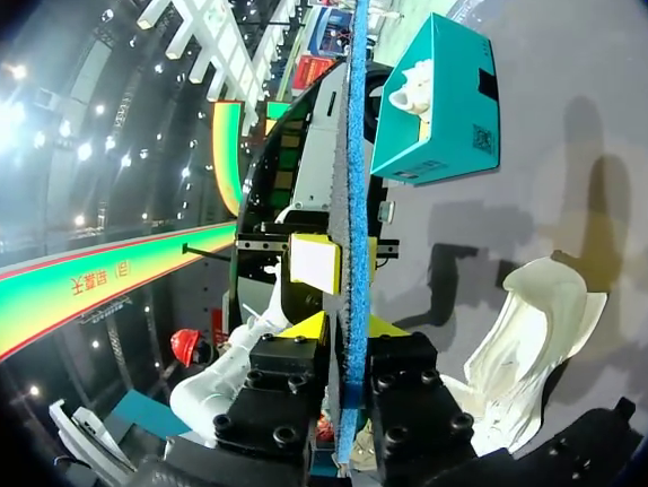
In camera coordinates, the surface at [280, 392] has a depth of 6.8 centimeters.
In camera coordinates, the surface at [482, 290] has a depth of 31.6 centimeters.
In camera coordinates, the surface at [169, 107] has a depth of 433.2 centimeters.
In camera coordinates, the surface at [387, 93] has a depth of 60.7 centimeters.
In camera coordinates, the surface at [511, 61] has a depth of 21.9 centimeters.
In camera coordinates, the surface at [172, 370] has a depth of 551.8 centimeters.
